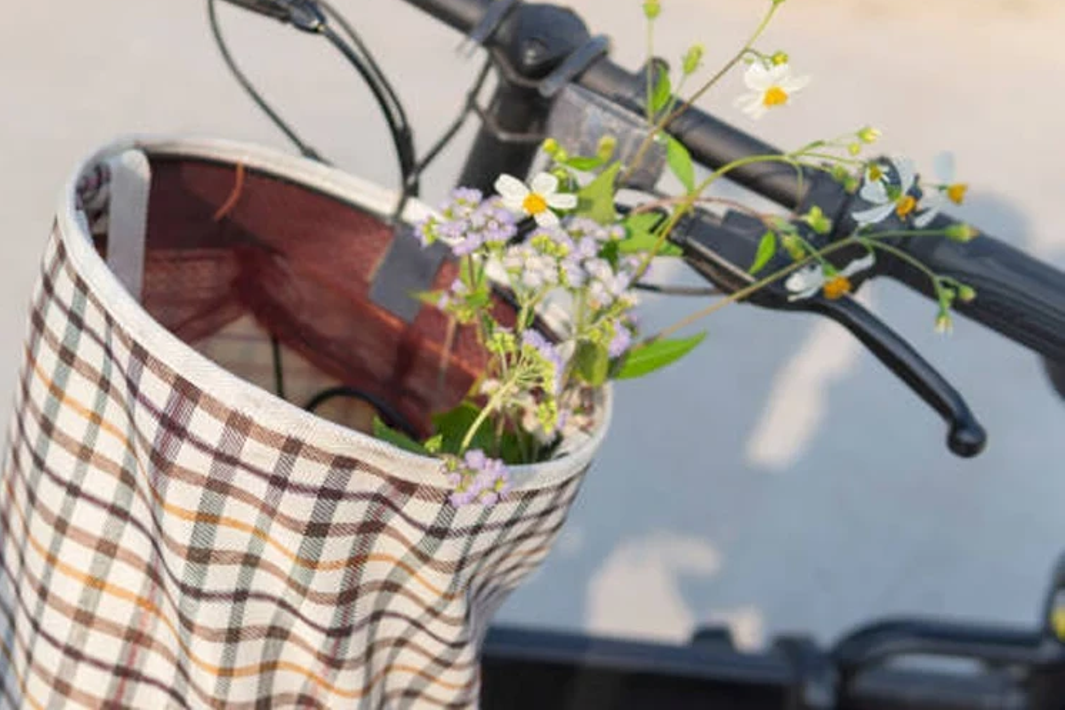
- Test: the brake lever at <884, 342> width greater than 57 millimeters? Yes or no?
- no
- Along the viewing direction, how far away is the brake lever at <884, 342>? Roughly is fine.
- about 938 millimeters
